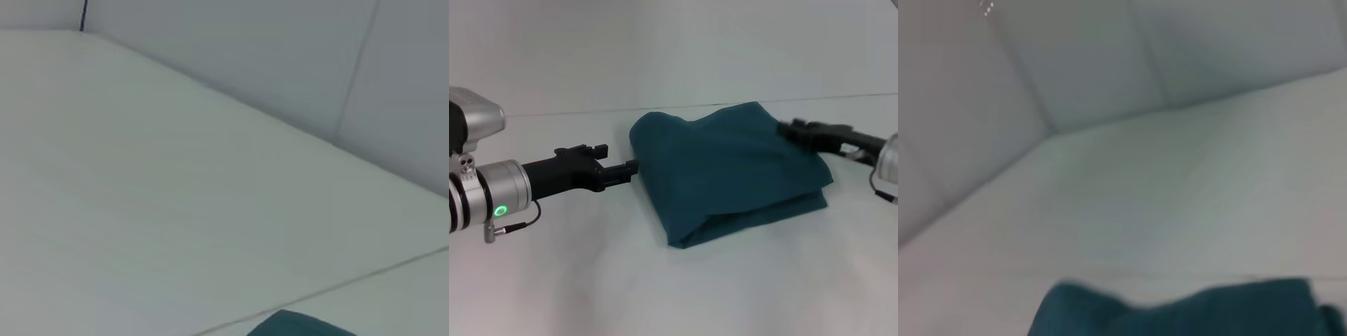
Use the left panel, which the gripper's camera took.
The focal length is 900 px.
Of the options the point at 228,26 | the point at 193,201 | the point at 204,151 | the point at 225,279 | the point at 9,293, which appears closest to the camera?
the point at 9,293

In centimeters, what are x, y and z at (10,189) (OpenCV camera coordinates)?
(-15.1, 1.5, 63.5)

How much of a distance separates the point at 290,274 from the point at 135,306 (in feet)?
0.45

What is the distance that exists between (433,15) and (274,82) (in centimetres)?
19.3

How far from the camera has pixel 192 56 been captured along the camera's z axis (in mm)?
1053

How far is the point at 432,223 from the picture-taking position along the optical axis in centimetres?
78.8

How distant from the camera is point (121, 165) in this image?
0.73 m

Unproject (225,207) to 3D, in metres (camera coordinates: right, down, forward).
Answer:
(0.001, 0.031, 0.705)

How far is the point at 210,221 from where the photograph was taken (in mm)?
672

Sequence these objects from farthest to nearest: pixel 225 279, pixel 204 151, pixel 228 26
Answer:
pixel 228 26 > pixel 204 151 > pixel 225 279

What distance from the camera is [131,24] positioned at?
1.10m

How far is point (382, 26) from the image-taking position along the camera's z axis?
90.1 centimetres

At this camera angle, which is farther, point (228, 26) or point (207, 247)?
point (228, 26)

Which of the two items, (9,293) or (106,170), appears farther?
(106,170)

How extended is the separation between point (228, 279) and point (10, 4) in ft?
1.92

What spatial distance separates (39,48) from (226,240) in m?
0.46

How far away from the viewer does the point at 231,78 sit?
1.03 meters

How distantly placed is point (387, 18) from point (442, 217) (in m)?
0.21

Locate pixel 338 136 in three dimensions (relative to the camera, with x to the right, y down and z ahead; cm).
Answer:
(11.8, -3.3, 95.2)

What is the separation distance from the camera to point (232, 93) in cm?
102.7

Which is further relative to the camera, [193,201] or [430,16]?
[430,16]

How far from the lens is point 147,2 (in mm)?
1080

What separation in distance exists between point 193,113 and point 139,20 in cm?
21.9
